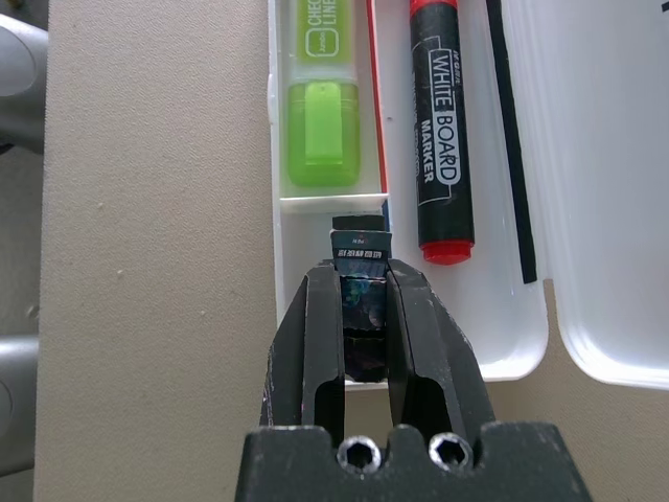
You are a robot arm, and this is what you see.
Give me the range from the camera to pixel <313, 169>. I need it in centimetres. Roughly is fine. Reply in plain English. Depth: 14 cm.
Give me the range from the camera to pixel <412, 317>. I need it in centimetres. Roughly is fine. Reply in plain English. Depth: 9 cm.
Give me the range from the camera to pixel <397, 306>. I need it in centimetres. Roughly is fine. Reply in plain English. Depth: 9 cm.
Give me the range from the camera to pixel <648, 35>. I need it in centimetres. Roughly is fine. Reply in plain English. Depth: 11 cm.
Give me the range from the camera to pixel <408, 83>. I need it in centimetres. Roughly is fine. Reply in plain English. Depth: 16 cm.
